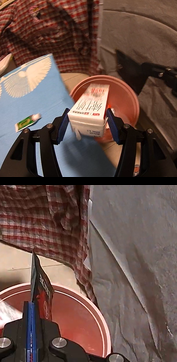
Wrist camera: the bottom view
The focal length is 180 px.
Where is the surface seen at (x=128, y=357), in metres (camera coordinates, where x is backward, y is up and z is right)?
(-0.280, -0.138, 0.076)

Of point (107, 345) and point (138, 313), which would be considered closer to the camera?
point (138, 313)

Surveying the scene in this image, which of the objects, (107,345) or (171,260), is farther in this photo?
(107,345)

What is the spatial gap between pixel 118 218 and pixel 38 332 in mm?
243

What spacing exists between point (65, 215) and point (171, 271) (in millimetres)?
394

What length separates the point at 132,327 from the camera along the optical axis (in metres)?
0.275

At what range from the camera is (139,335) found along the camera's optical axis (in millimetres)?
254

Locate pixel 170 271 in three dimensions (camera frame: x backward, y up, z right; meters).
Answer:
(-0.180, 0.001, 0.089)

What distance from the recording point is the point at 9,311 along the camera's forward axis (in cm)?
17.7

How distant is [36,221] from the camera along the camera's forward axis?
2.152 feet

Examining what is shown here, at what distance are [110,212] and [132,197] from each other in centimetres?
8.2

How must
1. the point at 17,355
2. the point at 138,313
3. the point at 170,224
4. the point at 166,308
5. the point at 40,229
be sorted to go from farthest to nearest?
1. the point at 40,229
2. the point at 138,313
3. the point at 166,308
4. the point at 170,224
5. the point at 17,355

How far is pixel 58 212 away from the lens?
1.626 ft

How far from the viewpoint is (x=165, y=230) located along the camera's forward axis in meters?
0.179

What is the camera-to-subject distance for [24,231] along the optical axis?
2.310ft

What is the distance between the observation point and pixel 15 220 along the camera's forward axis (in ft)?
2.252

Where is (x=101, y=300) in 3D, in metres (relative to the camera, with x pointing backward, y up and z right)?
(-0.397, -0.057, 0.029)

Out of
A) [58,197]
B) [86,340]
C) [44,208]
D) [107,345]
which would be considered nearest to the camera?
[107,345]

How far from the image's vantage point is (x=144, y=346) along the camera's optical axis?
239 mm

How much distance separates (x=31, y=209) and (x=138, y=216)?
0.510m

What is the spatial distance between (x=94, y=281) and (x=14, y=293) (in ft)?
0.607

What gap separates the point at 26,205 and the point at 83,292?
384 millimetres

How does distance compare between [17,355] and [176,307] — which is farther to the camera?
[176,307]
